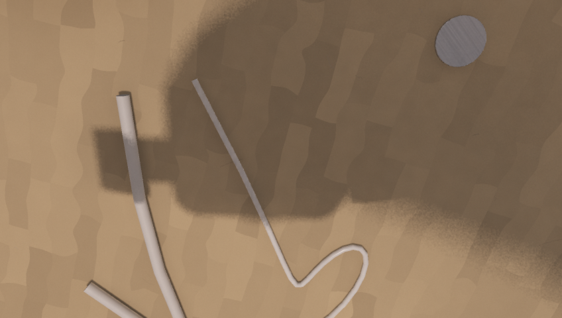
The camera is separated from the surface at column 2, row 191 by 217 mm.
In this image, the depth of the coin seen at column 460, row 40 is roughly 180 mm.
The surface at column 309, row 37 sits 183 mm from the camera.
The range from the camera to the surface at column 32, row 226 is 224 mm.
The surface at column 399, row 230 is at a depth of 217 mm.
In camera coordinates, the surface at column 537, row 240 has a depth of 216 mm.
